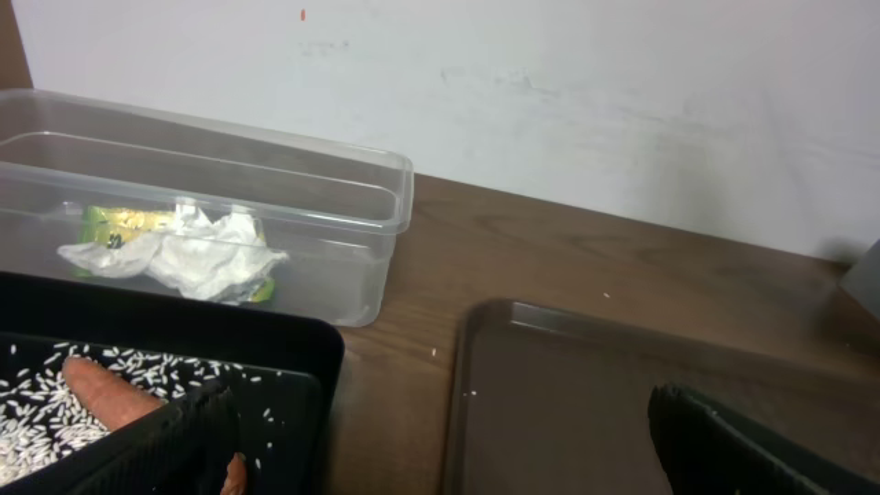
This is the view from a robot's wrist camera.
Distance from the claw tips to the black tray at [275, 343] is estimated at 219mm.
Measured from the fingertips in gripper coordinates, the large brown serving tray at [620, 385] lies 138mm right, 174mm down and 192mm forward.
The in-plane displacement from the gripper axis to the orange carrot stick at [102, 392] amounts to 179mm left and 98mm down.
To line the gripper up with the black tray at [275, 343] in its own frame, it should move 107mm left and 107mm down.
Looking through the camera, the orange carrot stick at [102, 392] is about 232mm away.
